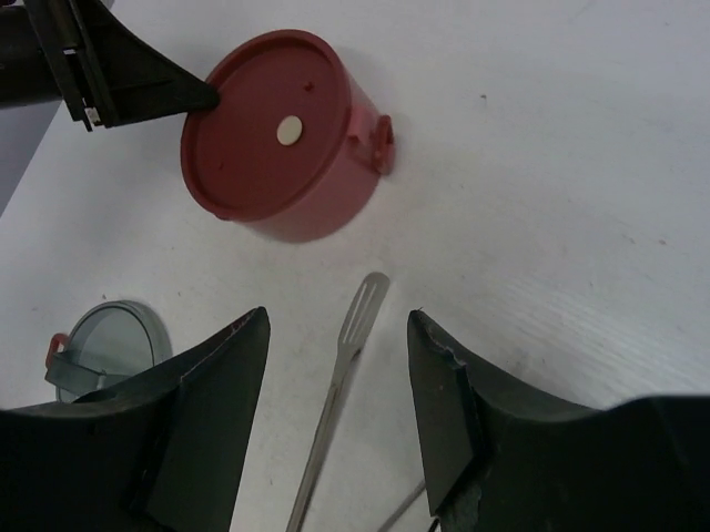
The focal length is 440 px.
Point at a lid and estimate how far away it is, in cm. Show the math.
Position in the image: (255, 154)
Endpoints: (220, 216), (313, 36)
Span in the image = sqrt((313 - 220)^2 + (216 - 36)^2) = 203 px
True span: about 14.0 cm
Distance = focal length * true span / span in the image = 440 * 14.0 / 203 = 30.3 cm
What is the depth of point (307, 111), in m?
0.300
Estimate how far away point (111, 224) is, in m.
0.463
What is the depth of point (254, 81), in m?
0.330
